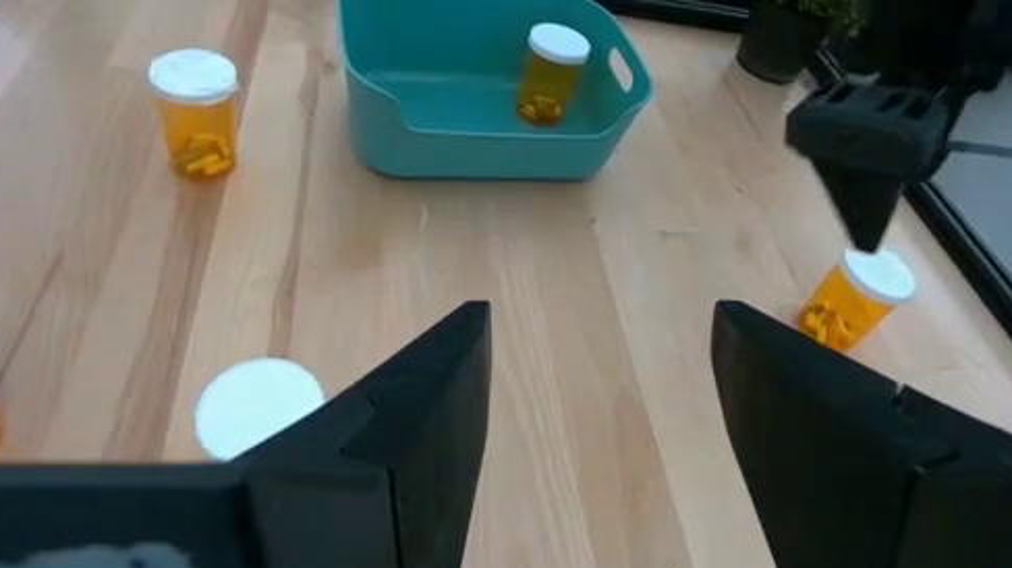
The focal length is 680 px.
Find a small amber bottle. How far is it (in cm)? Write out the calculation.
Location: (855, 295)
Endpoints: (827, 271), (878, 322)
Size in pixels = sqrt((878 - 827)^2 + (322 - 271)^2) = 72 px
True size: about 4.1 cm
Depth = focal length * true size / size in pixels = 680 * 4.1 / 72 = 38.7 cm
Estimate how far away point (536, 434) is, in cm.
33.7
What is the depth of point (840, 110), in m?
0.27
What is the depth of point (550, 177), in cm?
46.7
